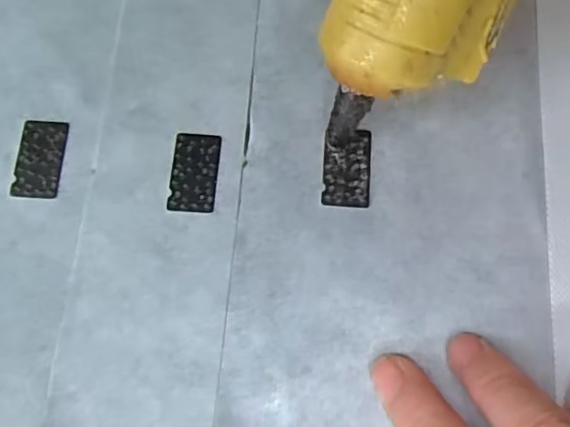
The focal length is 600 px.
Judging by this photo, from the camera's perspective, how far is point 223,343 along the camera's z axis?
0.189 m

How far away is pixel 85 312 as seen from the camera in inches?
7.59

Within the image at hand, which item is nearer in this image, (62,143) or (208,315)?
(208,315)

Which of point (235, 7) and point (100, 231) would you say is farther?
point (235, 7)

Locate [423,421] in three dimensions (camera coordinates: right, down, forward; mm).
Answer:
(38, 57, 163)

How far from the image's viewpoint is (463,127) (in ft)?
0.687

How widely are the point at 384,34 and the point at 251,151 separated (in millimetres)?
63

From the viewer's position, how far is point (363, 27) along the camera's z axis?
0.559 feet

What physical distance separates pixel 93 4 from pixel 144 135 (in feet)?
0.199

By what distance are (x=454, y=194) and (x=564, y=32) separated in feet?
0.247

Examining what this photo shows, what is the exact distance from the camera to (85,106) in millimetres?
218

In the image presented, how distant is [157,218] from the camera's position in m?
0.204

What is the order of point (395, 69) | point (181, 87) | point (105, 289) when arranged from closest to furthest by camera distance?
point (395, 69)
point (105, 289)
point (181, 87)

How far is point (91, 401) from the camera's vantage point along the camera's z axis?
0.183m

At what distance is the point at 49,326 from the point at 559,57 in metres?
0.199

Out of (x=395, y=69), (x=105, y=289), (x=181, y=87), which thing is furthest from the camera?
(x=181, y=87)

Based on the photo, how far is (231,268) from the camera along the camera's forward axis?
197 millimetres

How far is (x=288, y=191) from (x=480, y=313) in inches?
2.90

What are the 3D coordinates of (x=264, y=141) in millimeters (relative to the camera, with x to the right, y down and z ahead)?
(-7, -25, 209)

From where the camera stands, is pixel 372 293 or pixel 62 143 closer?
pixel 372 293

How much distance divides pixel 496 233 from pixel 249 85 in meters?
0.101

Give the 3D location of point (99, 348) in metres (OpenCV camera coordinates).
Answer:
(-0.058, 0.043, 0.188)

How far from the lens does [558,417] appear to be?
0.494 feet
